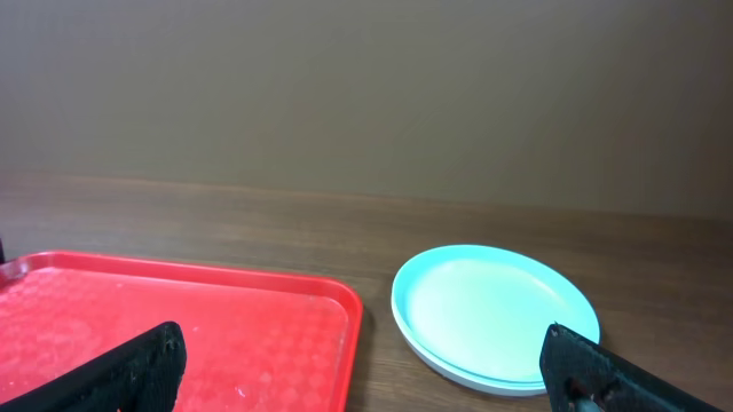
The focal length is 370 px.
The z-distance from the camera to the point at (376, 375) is 12.0 inches.
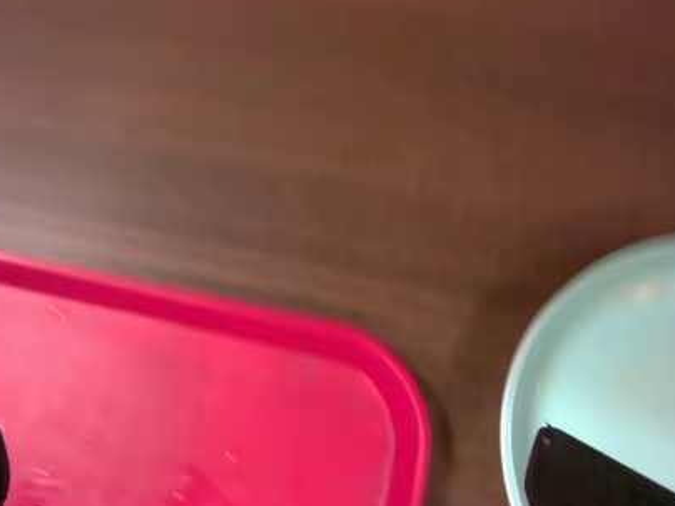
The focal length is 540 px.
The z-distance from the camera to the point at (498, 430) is 10.2 inches.
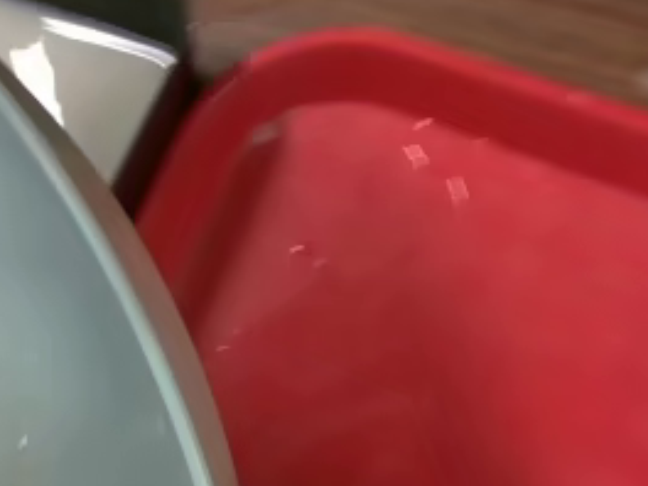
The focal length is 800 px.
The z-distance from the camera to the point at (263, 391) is 8.3 inches.
